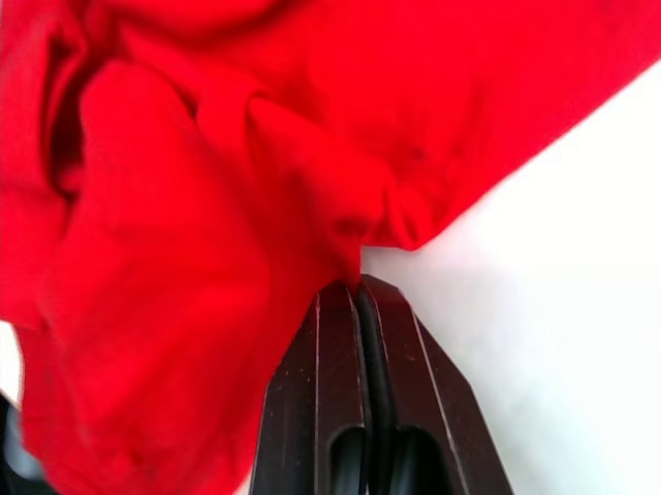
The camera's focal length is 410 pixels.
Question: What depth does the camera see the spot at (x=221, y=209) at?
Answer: I'd say 10.1 centimeters.

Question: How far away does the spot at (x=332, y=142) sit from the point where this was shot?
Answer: The camera is 8.9 centimeters from the spot at (x=332, y=142).

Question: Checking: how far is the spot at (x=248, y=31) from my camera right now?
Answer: Approximately 9.6 centimeters.

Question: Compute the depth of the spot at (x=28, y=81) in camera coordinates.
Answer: That's 11.7 centimeters.

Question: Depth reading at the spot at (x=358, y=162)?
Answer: 8.8 centimeters.

